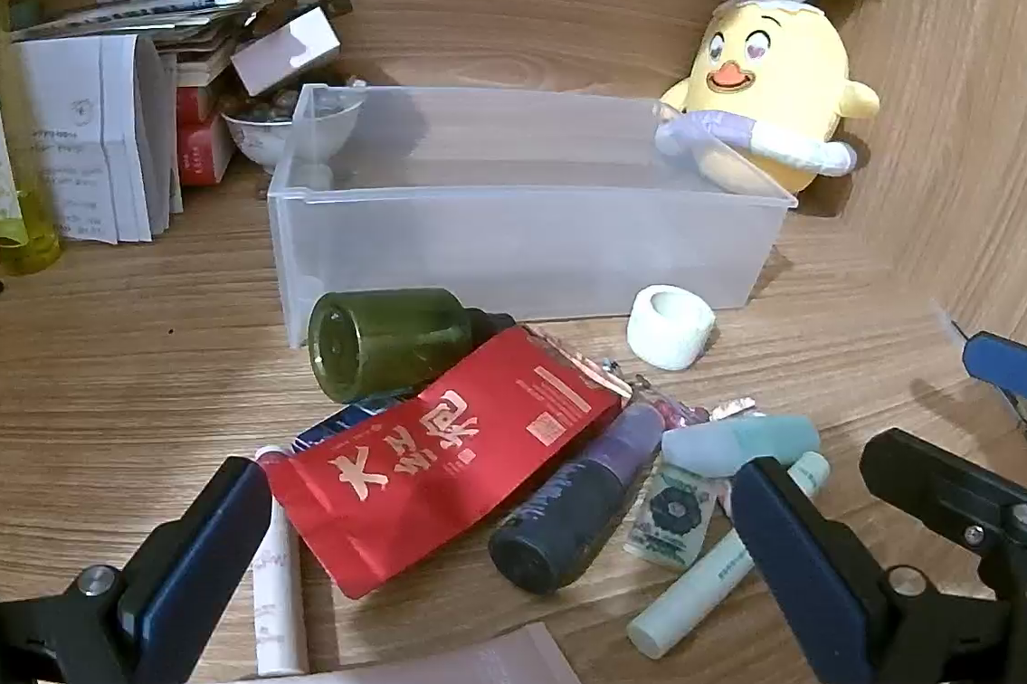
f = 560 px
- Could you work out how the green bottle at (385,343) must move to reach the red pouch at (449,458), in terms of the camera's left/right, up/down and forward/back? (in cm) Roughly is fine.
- 2 cm to the right, 4 cm down and 1 cm back.
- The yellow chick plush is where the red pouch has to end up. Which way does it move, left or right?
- Right.
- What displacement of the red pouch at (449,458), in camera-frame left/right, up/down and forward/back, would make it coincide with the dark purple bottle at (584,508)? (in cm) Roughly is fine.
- 4 cm to the right, 1 cm down and 2 cm back.
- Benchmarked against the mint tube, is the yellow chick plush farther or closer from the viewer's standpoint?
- Farther.
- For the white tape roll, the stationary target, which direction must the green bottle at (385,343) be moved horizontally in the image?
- Right.
